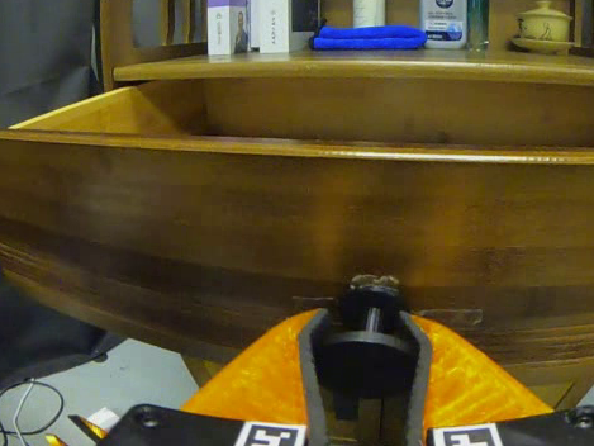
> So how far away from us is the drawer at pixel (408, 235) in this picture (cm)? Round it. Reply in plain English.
The drawer at pixel (408, 235) lies at roughly 15 centimeters from the camera.
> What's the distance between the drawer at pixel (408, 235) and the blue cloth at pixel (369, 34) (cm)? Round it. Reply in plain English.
A string stretched from the drawer at pixel (408, 235) to the blue cloth at pixel (369, 34) would measure 39 centimeters.
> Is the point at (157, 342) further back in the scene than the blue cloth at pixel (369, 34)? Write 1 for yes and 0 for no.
0
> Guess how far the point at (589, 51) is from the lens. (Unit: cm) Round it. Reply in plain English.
In camera coordinates, the point at (589, 51) has a depth of 41 centimeters.
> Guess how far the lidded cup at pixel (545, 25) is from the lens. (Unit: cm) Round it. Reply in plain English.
The lidded cup at pixel (545, 25) is at a depth of 41 centimeters.
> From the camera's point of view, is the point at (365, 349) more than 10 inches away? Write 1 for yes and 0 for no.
0
